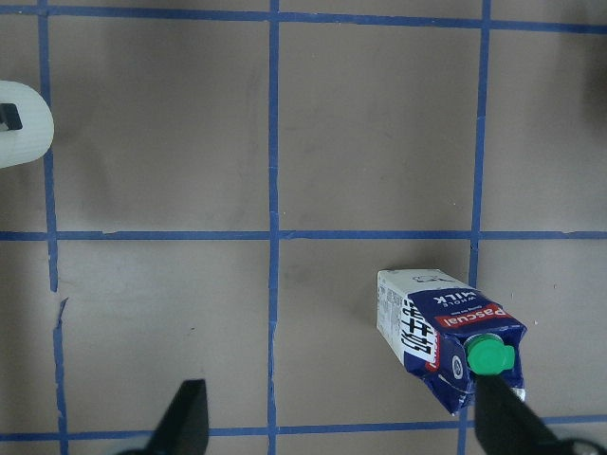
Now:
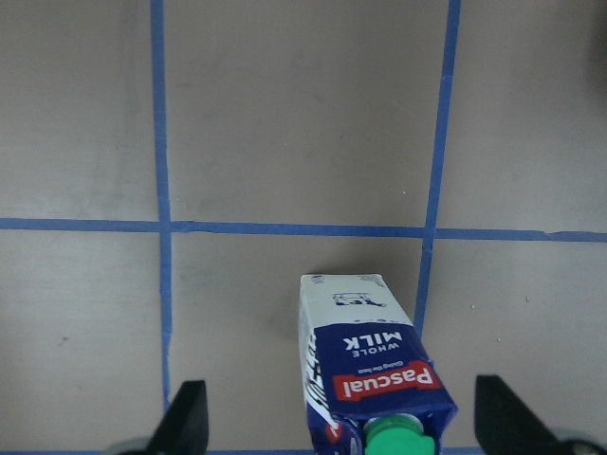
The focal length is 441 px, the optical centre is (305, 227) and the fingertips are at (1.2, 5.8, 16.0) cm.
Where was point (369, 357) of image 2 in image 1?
[456, 306]
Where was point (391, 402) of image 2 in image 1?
[480, 326]
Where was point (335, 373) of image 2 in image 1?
[435, 315]
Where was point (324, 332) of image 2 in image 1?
[418, 295]
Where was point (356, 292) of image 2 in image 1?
[428, 275]
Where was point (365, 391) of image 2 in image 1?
[460, 322]
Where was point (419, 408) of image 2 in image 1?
[500, 328]
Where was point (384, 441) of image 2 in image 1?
[480, 349]
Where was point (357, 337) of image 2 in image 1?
[443, 296]
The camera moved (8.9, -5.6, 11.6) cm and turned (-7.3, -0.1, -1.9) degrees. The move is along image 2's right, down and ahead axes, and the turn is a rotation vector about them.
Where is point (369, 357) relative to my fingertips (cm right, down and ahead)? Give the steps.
Same point in image 1: (456, 306)
Lens distortion: small
Without the rotation = (456, 306) rotated by (7.3, 0.1, 1.9) degrees = (453, 254)
Shift in y = 254 − 357 = -103 px
Pixels from centre = 254 − 227 = 27 px
Depth = (focal length × move down − pixels from centre × move ahead) ÷ shift = (441 × (-5.6) − 27 × 11.6) ÷ (-103) = (-2469.6 − 313.2) ÷ (-103) = -2782.8 ÷ (-103) = 27.0 cm
Right of the camera = (x − centre x) × depth ÷ focal length = (369 − 305) × 27.0 ÷ 441 = 3.9 cm
Down from the camera = (y − centre y) × depth ÷ focal length = (357 − 227) × 27.0 ÷ 441 = 8.0 cm
From the fingertips = (right, down, depth) − fingertips = (3.9, 8.0, 27.0) − (1.2, 5.8, 16.0) = (2.7, 2.2, 11.0) cm
Would the fingertips close on that exact spot? no
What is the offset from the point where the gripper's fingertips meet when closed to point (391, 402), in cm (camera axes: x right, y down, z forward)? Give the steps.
Same point in image 1: (480, 326)
Lens distortion: small
Without the rotation = (480, 326) rotated by (7.3, 0.1, 1.9) degrees = (475, 274)
Shift in y = 274 − 402 = -128 px
Pixels from centre = 274 − 227 = 47 px
Depth = (focal length × move down − pixels from centre × move ahead) ÷ shift = (441 × (-5.6) − 47 × 11.6) ÷ (-128) = (-2469.6 − 545.2) ÷ (-128) = -3014.8 ÷ (-128) = 23.6 cm
Right of the camera = (x − centre x) × depth ÷ focal length = (391 − 305) × 23.6 ÷ 441 = 4.6 cm
Down from the camera = (y − centre y) × depth ÷ focal length = (402 − 227) × 23.6 ÷ 441 = 9.4 cm
From the fingertips = (right, down, depth) − fingertips = (4.6, 9.4, 23.6) − (1.2, 5.8, 16.0) = (3.4, 3.6, 7.6) cm
Would the fingertips close on that exact spot? no
